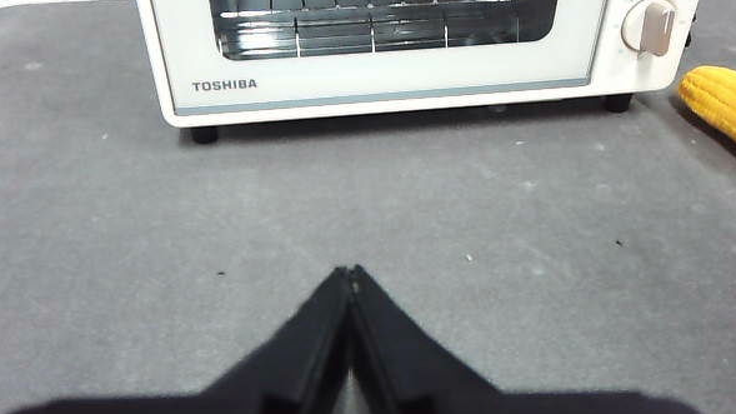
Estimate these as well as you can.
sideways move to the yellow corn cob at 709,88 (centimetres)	right by 26
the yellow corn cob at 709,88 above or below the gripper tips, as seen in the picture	above
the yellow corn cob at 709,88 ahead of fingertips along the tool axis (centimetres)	30
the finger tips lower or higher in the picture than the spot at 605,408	higher
